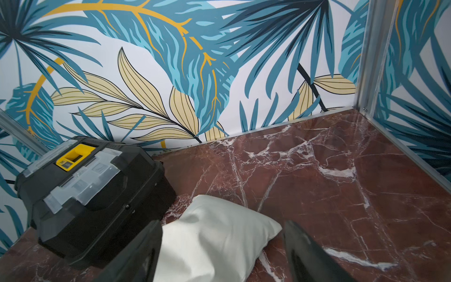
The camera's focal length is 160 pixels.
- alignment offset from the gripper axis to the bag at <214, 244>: left by 1.1 centimetres, down by 13.8 centimetres
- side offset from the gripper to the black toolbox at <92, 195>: left by 22.3 centimetres
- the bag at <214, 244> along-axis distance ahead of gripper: 7.5 centimetres
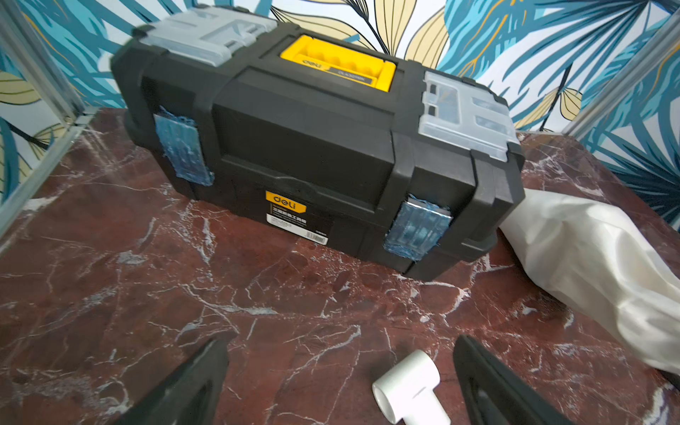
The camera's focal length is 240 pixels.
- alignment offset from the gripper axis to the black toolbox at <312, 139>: left by 2.4 centimetres, up by 4.7 centimetres
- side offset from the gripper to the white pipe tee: right by 6.5 centimetres
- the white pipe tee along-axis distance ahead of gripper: 6.6 centimetres
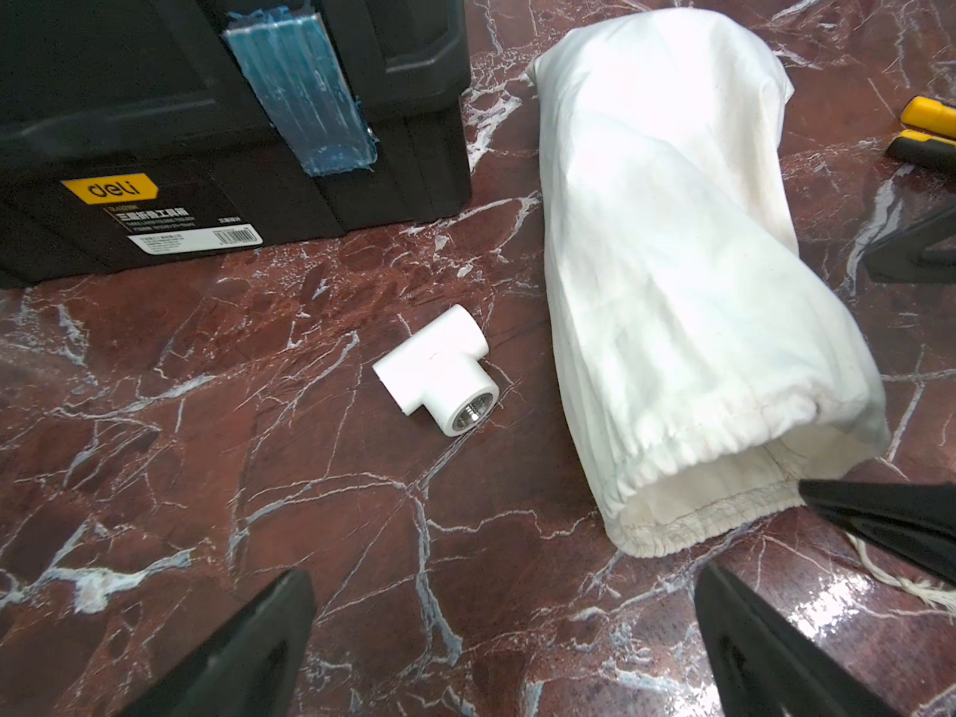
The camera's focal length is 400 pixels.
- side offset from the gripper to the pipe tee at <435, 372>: left by 3.6 centimetres
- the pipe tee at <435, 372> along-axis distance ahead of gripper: 12.9 centimetres
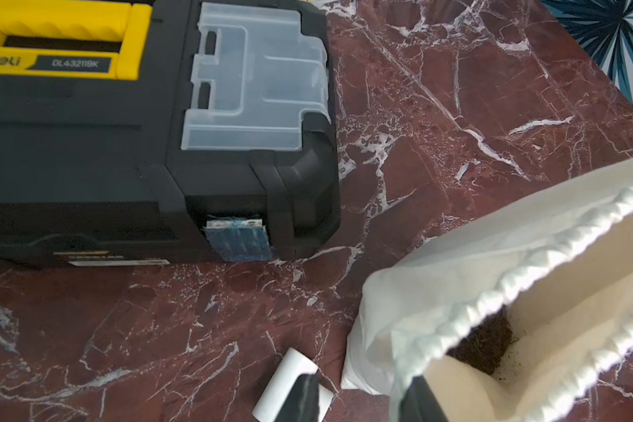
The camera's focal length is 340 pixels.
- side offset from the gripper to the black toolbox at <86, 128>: left by 17.8 centimetres
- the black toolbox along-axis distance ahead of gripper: 15.3 centimetres
